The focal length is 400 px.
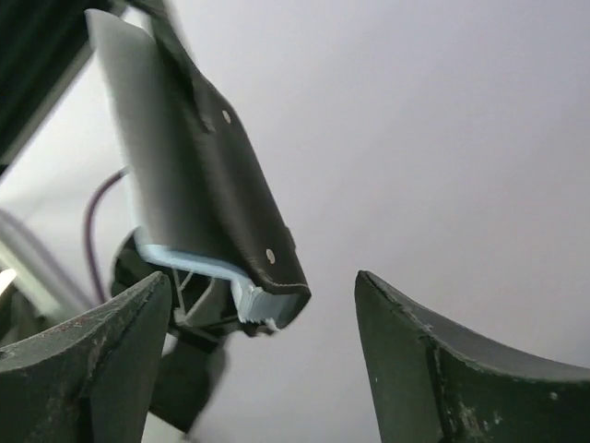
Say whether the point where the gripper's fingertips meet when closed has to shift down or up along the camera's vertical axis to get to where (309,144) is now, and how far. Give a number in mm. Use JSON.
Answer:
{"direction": "up", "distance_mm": 146}

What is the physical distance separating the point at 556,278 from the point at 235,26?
25.01 inches

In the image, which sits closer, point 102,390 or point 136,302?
point 102,390

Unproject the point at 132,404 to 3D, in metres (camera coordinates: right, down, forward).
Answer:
(-0.044, 0.049, 0.103)

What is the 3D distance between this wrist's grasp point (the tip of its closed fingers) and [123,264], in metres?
0.24

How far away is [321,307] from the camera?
2.159 feet

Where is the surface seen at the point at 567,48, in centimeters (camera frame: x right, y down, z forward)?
(39.1, -24.8, 59.0)

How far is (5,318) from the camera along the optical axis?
11.580ft

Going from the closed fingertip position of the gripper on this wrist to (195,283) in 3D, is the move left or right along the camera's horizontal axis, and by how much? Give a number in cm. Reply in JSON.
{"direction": "left", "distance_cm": 5.1}

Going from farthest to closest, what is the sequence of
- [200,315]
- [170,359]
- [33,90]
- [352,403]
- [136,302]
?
[33,90] → [352,403] → [170,359] → [200,315] → [136,302]

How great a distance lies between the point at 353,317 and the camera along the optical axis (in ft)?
2.14

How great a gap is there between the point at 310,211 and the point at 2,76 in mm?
1977

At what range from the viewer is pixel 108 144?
702mm

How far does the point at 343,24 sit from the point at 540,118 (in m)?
0.33

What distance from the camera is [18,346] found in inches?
3.08

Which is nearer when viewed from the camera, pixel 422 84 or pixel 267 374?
pixel 422 84

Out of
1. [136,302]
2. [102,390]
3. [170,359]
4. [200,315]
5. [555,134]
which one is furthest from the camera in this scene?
[555,134]

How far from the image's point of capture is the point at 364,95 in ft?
2.08

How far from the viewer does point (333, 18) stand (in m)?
0.64

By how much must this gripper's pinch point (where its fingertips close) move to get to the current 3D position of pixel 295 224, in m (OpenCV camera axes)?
(0.012, -0.016, 0.509)

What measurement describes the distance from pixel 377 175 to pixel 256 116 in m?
0.22

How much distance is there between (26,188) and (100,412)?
31.83 inches

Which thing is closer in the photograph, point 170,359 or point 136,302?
point 136,302

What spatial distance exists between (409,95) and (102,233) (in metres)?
0.58

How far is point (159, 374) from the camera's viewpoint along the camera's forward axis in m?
0.33

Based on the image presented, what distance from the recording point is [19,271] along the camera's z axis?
0.70 metres

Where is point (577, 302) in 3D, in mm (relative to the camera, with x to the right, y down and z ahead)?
(411, 118, 597)
